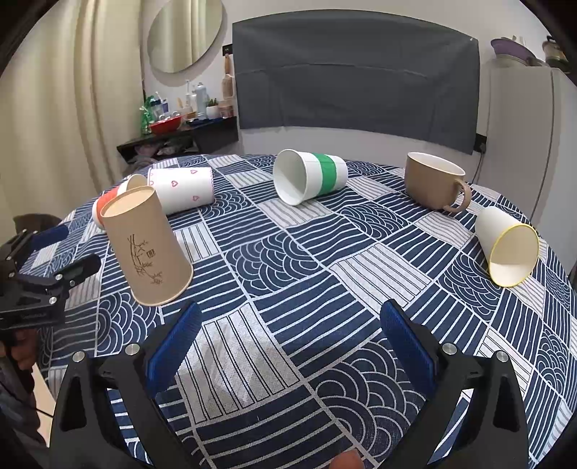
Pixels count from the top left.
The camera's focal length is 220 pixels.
Q: How much distance separates the camera from the spot at [318, 282]? Give it in cm.
A: approx. 18.5 centimeters
Q: Which one is closer to the lens, the spot at [142, 140] or the spot at [425, 180], in this image?
A: the spot at [425, 180]
Q: The spot at [197, 230] or the spot at [425, 90]: which one is farther away from the camera?
A: the spot at [425, 90]
Q: Estimate the camera's range to the spot at [397, 119]. Give it in cm.
A: approx. 77.0 centimeters
Q: Let me check the distance from the spot at [142, 140] to the spot at [425, 180]. Give it in cm.
A: approx. 121.3 centimeters
Q: Let me know the depth of the spot at [219, 59]. Give it in cm.
A: approx. 81.2 centimeters
